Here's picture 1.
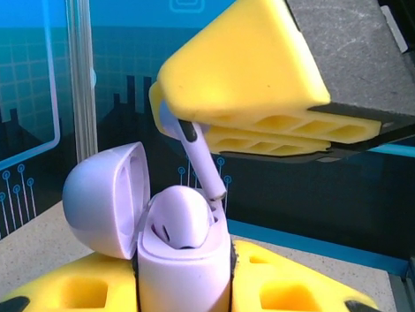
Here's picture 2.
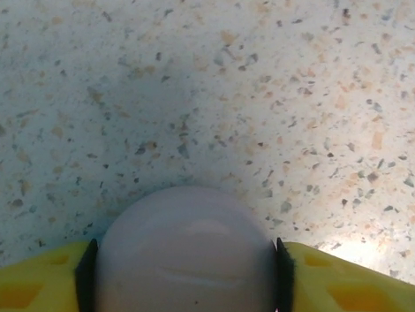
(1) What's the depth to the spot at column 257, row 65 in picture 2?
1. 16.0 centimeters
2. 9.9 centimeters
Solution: 2
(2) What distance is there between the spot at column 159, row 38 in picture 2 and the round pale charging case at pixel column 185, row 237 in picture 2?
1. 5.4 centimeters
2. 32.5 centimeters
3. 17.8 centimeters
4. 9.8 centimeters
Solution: 1
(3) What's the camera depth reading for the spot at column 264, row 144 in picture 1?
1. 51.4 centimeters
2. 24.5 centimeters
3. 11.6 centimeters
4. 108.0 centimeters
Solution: 3
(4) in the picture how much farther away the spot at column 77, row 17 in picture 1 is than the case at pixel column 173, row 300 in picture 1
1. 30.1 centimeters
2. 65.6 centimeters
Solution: 2
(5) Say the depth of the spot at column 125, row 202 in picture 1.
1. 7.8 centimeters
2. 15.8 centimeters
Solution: 1
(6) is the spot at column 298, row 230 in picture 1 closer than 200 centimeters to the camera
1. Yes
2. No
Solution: 1
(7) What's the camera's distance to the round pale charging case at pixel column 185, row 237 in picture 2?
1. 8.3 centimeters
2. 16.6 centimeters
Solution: 1
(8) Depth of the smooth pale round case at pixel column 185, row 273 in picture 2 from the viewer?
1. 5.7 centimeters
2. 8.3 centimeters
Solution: 2
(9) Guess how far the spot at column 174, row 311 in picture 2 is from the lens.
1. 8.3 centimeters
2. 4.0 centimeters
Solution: 1
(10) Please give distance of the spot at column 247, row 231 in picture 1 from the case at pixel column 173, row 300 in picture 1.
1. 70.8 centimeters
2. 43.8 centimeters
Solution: 1
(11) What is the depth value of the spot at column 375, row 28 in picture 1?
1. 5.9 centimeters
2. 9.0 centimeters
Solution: 2
